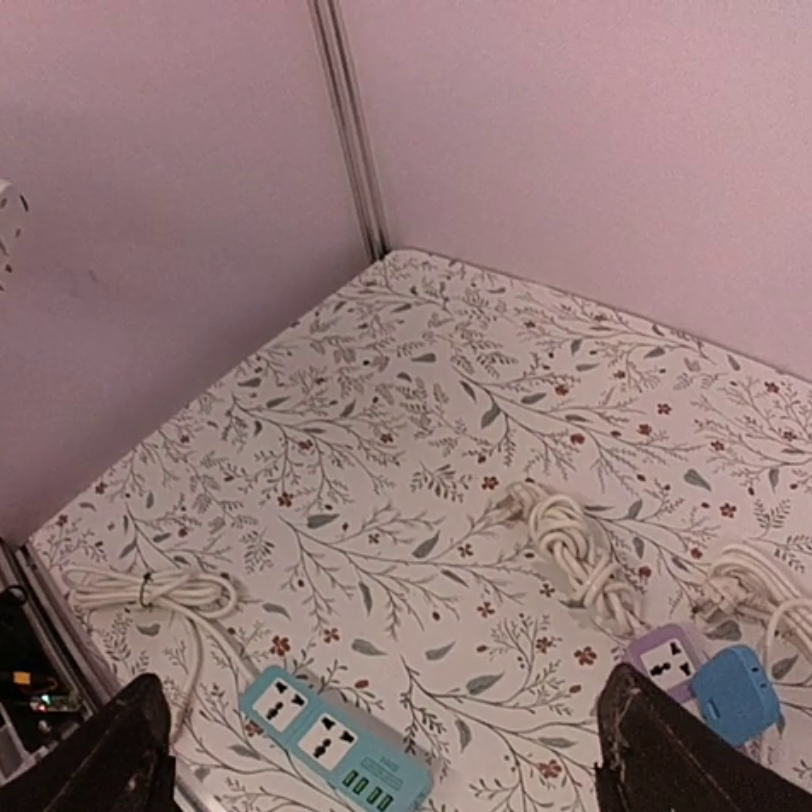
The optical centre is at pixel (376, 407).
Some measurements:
[request] Please state where the teal power strip is relative to the camera as three numbers (x, y, z) in centimeters, using axes x right, y down, z forward.
[reply] (-0.8, 25.4, 35.5)
